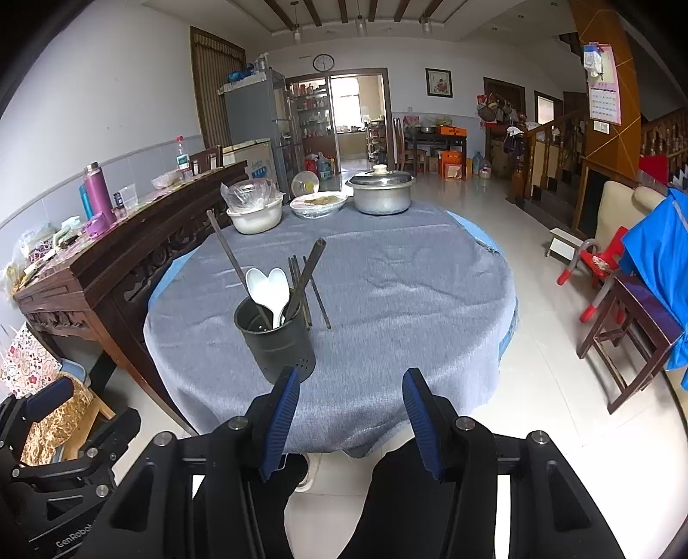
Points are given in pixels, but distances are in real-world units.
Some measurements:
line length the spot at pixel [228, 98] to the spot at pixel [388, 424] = 356.7 centimeters
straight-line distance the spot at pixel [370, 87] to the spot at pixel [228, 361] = 528.1 centimeters
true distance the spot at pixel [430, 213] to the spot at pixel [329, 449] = 70.3 centimeters
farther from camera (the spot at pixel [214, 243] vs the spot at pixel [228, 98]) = the spot at pixel [228, 98]
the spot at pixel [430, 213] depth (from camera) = 74.9 centimeters
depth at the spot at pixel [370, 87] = 366.0 centimeters
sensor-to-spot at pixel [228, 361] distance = 35.7 centimeters
